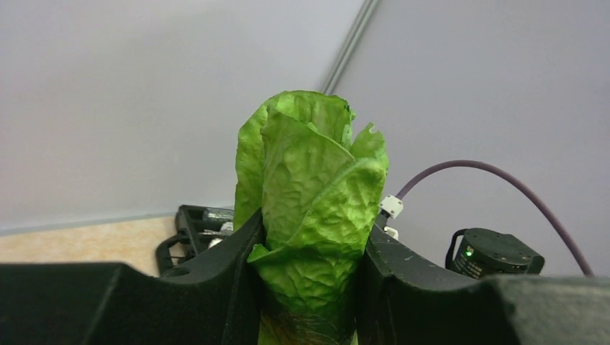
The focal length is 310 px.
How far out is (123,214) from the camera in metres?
0.688

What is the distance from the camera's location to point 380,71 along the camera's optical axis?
896 mm

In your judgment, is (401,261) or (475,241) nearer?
(401,261)

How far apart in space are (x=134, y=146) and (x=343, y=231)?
2.159 feet

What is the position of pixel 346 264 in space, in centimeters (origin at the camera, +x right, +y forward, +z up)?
(1.1, 9.5, -2.8)

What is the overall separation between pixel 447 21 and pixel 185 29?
2.078 feet

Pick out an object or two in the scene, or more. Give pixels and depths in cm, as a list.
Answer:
- lettuce (309,208): 8.8 cm

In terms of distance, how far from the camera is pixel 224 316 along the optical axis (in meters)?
0.062

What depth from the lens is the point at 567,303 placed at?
1.26 inches

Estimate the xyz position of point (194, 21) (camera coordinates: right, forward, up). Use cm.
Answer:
(-21.9, 58.5, 28.7)

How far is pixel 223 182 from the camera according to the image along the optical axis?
88.7cm

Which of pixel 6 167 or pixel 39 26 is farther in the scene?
pixel 6 167

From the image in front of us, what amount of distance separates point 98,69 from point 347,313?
23.21 inches

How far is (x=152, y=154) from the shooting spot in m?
0.671

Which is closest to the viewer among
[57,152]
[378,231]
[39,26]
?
[378,231]

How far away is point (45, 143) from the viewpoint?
512 mm

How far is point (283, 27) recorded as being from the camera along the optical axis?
748 millimetres
